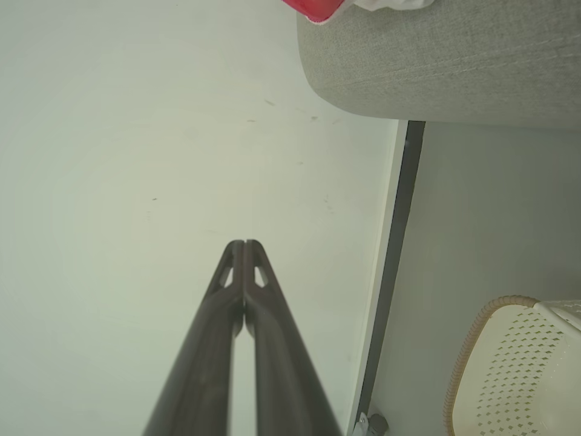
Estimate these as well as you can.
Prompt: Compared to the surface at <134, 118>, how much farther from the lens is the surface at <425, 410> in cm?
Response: By about 18.7 centimeters.

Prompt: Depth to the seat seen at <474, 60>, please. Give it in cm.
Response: Approximately 18.3 centimeters.

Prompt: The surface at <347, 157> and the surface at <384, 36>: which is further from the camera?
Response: The surface at <347, 157> is deeper.

